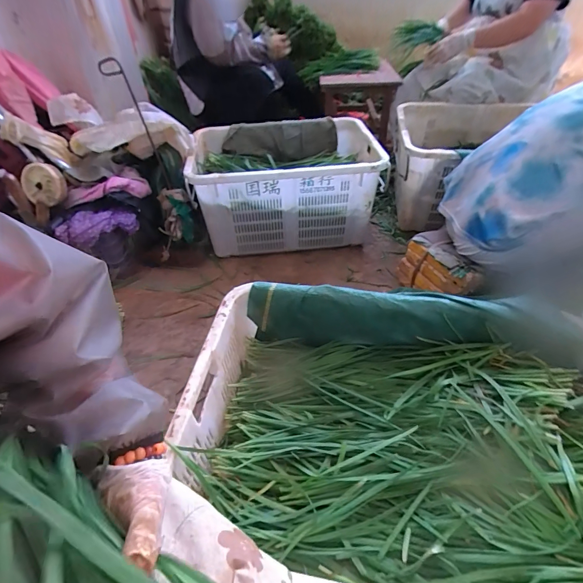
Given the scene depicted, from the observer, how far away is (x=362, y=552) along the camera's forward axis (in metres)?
0.47

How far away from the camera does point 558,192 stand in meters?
0.78

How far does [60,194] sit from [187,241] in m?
0.40

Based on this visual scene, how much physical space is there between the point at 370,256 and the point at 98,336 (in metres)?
1.11

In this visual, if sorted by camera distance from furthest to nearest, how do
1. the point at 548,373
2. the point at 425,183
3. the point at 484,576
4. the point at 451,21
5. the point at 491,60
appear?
1. the point at 451,21
2. the point at 491,60
3. the point at 425,183
4. the point at 548,373
5. the point at 484,576

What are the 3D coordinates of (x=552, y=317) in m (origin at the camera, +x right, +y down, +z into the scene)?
(0.455, 0.046, 0.601)

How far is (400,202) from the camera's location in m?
1.34

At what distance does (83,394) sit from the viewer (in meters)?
0.29

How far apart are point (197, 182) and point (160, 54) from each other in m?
0.91

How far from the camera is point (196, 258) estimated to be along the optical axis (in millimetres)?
1286

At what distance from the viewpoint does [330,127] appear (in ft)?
4.44

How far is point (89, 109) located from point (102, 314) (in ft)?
3.74

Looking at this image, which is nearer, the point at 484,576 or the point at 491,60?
the point at 484,576

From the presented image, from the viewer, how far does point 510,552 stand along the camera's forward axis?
44.1cm

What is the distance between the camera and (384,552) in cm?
46.7

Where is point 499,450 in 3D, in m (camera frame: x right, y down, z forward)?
(0.314, 0.239, 0.519)

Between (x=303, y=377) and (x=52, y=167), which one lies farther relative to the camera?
(x=52, y=167)

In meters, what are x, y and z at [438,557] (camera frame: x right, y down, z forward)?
(0.196, 0.355, 0.459)

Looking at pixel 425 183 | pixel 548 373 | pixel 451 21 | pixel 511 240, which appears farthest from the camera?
pixel 451 21

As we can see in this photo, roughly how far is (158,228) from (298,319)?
696 millimetres

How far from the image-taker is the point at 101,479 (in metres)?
0.28

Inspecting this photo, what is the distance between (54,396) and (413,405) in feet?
1.74

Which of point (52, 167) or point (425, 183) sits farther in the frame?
point (425, 183)
